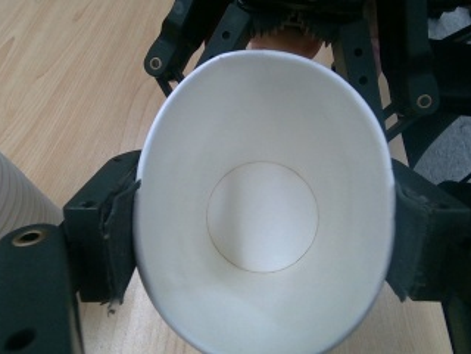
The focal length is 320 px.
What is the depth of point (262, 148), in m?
0.10
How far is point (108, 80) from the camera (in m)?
0.30
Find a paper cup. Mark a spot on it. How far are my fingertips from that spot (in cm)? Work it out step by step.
Where the fingertips would meet: at (259, 182), depth ≈ 11.2 cm
Paper cup: at (265, 214), depth ≈ 10.5 cm
Forward = object depth - fingertip depth = 10.5 - 11.2 = -0.7 cm
Right of the fingertips ≈ 0.1 cm
Down from the fingertips ≈ 1.0 cm
Distance = √(forward² + right² + down²) = √((-0.7)² + 0.1² + 1.0²) = 1.2 cm
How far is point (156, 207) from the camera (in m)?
0.09
